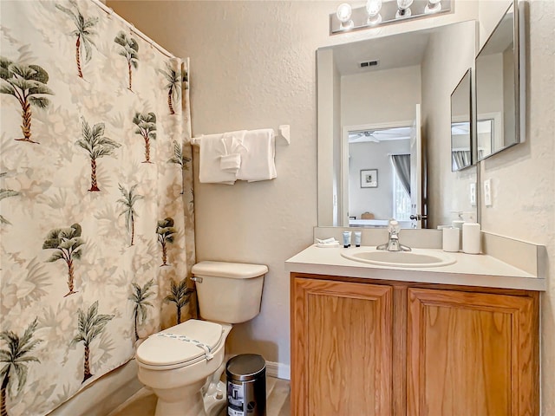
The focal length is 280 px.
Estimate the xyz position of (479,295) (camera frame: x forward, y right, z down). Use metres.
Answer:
(0.99, 0.71, 0.30)

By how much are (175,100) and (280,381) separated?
193cm

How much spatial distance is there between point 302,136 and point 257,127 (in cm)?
30

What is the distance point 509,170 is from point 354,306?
81 cm

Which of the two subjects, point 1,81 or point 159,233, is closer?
point 1,81

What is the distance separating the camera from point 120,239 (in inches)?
58.7

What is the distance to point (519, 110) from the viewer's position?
996 millimetres

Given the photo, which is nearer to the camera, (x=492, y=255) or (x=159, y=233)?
(x=492, y=255)

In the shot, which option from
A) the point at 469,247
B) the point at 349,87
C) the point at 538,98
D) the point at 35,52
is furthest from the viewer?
the point at 349,87

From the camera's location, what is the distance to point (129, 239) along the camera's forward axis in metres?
1.54

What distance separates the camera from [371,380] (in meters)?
1.12

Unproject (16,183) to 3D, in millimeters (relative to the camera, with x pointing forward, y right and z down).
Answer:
(1074, -992, -94)

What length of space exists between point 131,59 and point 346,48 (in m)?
1.21

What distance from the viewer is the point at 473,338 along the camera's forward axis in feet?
3.26

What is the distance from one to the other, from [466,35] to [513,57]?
1.80 feet

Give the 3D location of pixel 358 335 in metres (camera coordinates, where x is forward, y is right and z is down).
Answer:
(1.14, 0.33, 0.51)

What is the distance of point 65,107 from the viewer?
1.23m

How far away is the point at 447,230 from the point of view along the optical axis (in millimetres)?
1433

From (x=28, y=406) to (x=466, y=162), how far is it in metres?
2.21

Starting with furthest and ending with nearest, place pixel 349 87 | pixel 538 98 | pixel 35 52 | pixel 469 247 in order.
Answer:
pixel 349 87 > pixel 469 247 > pixel 35 52 > pixel 538 98

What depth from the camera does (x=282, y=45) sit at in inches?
69.8

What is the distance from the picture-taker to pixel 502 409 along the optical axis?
96 cm
